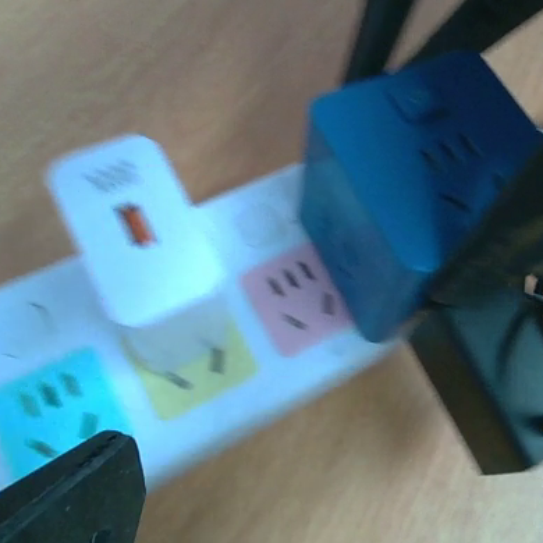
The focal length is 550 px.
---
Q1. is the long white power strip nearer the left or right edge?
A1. left

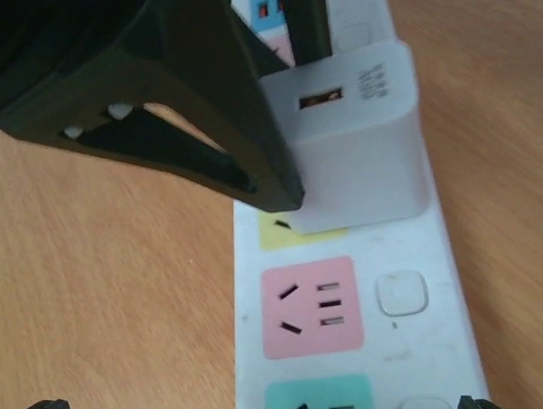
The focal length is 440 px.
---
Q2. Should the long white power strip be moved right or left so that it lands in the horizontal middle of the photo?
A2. left

